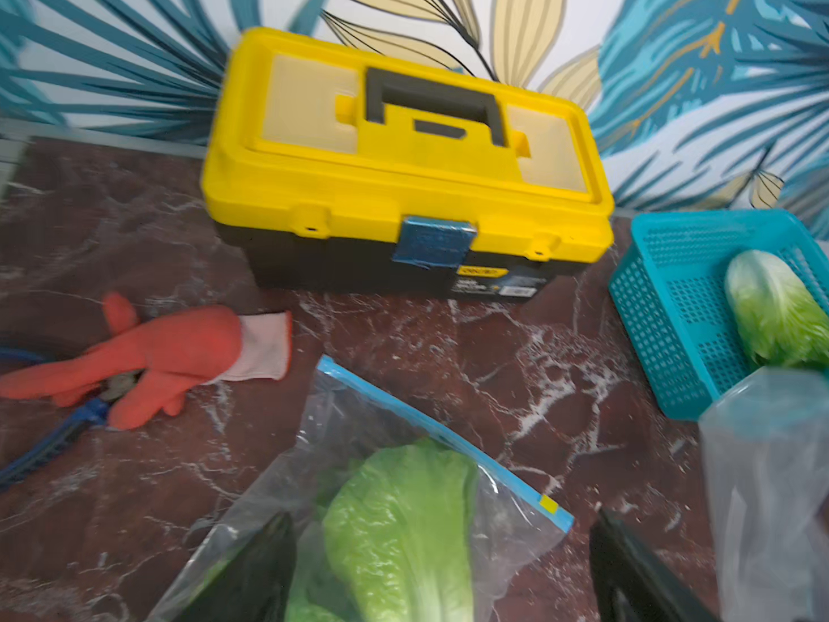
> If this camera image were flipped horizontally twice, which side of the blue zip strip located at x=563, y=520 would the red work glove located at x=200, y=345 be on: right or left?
left
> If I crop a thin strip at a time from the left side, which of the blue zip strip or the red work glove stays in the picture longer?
the blue zip strip
